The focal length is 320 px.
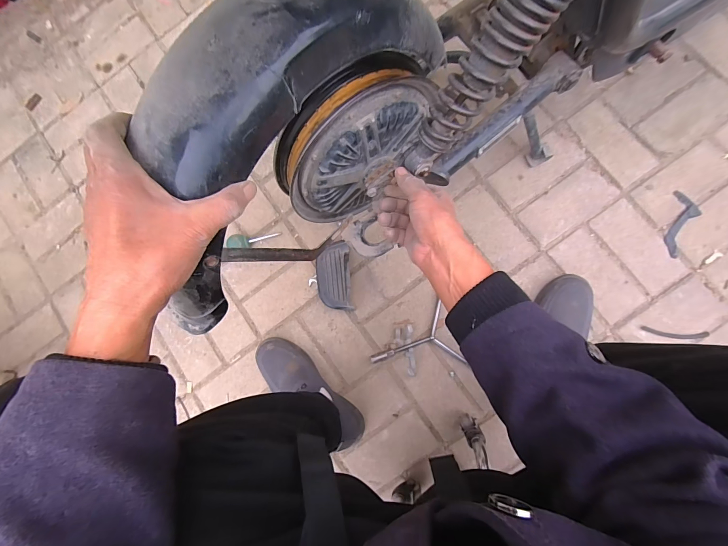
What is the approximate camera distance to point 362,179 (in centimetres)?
46.8

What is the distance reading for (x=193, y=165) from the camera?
0.744 feet

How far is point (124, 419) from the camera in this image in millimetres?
186

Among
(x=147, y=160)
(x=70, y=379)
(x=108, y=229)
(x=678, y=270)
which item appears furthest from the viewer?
(x=678, y=270)

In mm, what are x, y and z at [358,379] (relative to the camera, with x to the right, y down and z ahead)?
(-13, 230, 688)

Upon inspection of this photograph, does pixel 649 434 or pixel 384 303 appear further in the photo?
pixel 384 303

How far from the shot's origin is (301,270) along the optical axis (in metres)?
0.721

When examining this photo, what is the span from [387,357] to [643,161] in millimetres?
669

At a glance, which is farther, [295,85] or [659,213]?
[659,213]

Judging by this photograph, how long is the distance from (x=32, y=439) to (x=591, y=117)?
3.063ft

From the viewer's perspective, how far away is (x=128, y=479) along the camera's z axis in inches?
7.16

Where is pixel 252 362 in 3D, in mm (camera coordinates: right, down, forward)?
(-254, 204, 723)

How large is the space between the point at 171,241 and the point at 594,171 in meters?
0.782

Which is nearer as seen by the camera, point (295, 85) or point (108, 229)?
point (108, 229)

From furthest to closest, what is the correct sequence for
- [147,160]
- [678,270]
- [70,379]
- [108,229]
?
[678,270]
[147,160]
[108,229]
[70,379]

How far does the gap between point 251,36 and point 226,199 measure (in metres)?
0.110

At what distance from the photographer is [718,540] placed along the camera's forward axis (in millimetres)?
166

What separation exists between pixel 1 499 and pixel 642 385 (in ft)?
1.312

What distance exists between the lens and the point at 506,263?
2.206 feet

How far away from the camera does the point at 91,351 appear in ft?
0.619

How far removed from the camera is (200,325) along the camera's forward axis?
0.353 m

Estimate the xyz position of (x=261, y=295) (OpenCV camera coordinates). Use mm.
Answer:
(-238, 51, 737)

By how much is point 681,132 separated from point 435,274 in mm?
717
